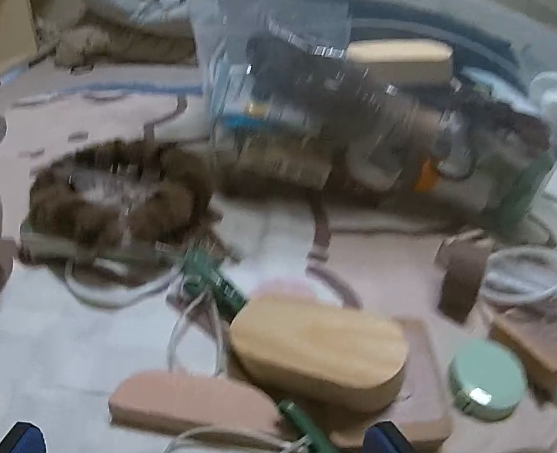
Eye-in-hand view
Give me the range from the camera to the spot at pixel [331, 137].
0.297 m
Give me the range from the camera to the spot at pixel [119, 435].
0.140 m
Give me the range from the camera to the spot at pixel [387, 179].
0.317 m
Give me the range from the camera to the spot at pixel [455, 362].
0.188 m
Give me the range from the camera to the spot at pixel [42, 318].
0.188 m
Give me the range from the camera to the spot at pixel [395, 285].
0.249 m
